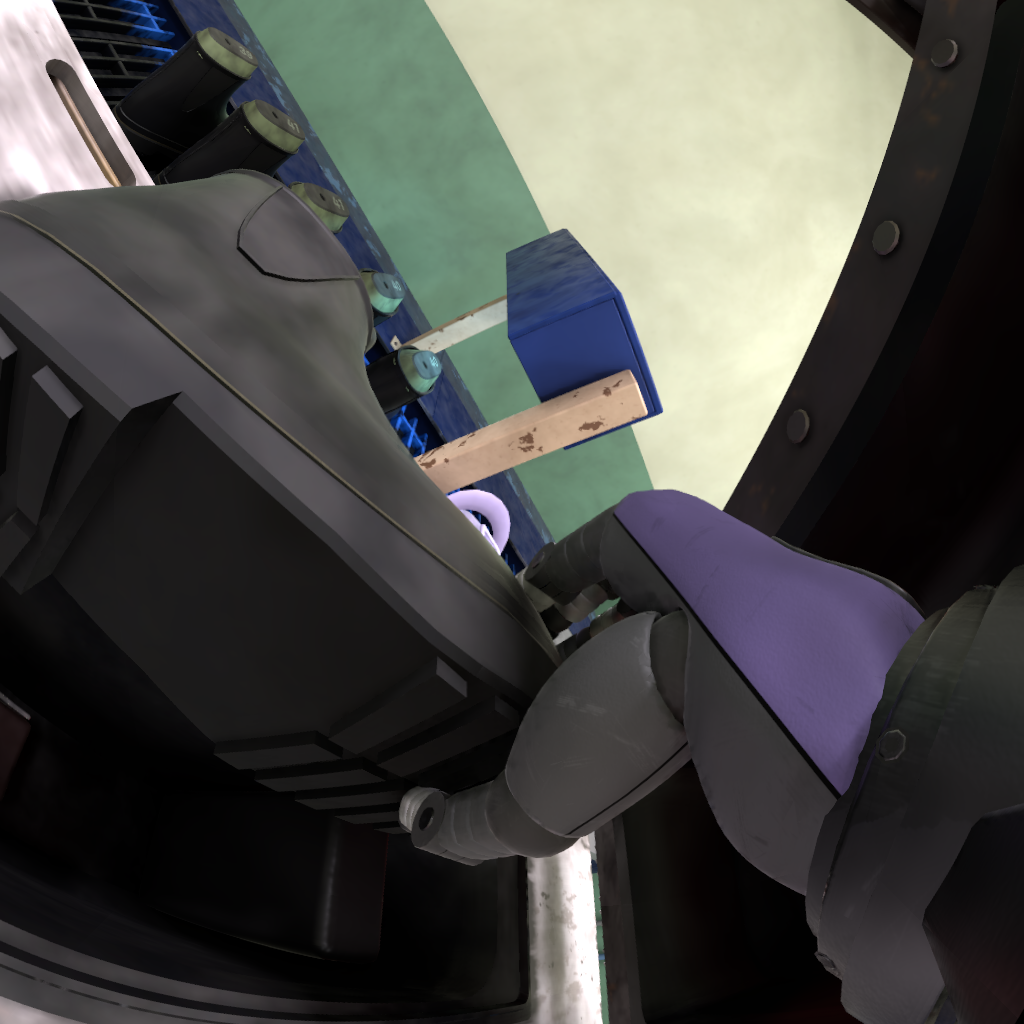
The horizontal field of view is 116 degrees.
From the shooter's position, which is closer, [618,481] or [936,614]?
[936,614]

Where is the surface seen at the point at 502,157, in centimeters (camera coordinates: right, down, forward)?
(-2.7, -100.8, 119.8)

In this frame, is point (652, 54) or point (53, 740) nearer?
point (53, 740)

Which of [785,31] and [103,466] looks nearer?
[103,466]

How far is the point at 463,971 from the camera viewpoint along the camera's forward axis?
0.193 meters

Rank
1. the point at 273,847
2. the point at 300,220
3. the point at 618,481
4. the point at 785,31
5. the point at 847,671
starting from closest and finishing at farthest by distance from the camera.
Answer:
the point at 847,671 < the point at 300,220 < the point at 273,847 < the point at 785,31 < the point at 618,481

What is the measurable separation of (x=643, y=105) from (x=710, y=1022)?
1.712m

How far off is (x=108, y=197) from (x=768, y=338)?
1.852 m

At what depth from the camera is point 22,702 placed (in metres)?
0.188

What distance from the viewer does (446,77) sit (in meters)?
1.033

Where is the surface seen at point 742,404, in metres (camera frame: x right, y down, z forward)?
(0.856, -0.399, 1.721)

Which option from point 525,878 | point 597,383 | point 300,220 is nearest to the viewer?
point 300,220

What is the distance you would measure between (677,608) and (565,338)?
1.422 feet

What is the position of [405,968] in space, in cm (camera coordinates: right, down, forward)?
(-6.0, 25.8, 20.0)

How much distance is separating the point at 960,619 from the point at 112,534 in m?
0.149

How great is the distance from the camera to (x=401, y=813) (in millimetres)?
129

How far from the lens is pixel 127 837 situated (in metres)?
0.215

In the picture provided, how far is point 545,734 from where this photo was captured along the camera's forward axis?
0.275ft

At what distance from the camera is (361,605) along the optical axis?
0.313 feet

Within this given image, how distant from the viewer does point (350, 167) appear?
3.908 feet

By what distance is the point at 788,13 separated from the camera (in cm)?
81.7

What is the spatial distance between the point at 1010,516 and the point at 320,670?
0.830ft

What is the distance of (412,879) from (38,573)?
0.283 meters
